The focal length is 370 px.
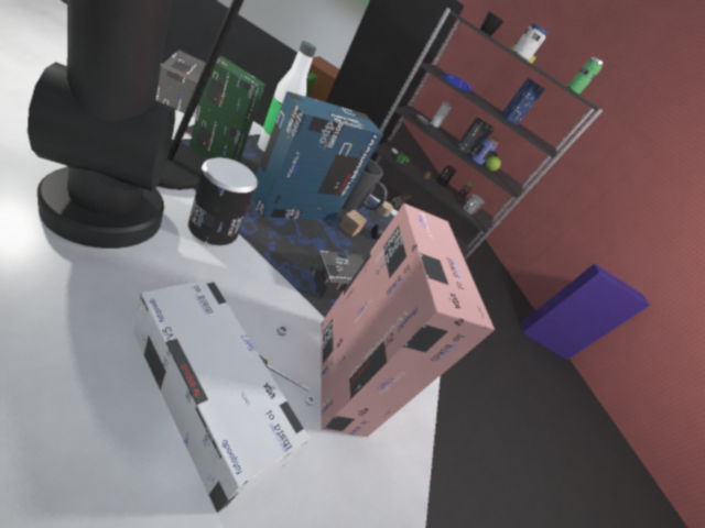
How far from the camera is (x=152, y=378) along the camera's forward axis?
1.234 ft

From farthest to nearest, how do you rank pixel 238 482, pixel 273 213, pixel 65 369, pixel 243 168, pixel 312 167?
pixel 273 213
pixel 312 167
pixel 243 168
pixel 65 369
pixel 238 482

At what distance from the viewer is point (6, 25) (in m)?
0.69

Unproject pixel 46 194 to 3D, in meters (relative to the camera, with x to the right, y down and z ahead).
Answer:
(-0.361, -0.083, 0.431)

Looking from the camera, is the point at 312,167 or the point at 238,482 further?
the point at 312,167

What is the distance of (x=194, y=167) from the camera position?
2.044ft

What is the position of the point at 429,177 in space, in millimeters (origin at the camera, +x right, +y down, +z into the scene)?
(452, -511, 2158)

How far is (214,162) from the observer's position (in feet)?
1.63

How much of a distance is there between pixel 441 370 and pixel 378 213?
0.55 meters

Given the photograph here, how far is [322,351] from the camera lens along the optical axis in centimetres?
49.4

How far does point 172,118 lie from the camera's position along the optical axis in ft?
1.43

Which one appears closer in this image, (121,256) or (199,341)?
(199,341)

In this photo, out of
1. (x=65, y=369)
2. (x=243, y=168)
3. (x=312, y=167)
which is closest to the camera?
(x=65, y=369)

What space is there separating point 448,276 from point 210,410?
239 millimetres

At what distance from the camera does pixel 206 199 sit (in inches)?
19.30

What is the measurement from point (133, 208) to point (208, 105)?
0.852 ft

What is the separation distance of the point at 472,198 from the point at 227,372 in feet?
6.41

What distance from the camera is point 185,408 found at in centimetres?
33.0

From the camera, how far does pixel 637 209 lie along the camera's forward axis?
2.29 metres

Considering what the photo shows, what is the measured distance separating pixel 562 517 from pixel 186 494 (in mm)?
1817

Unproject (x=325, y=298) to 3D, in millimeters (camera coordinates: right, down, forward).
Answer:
(-42, 54, 571)

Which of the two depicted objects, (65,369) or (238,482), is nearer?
(238,482)

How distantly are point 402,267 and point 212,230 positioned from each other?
0.983 feet
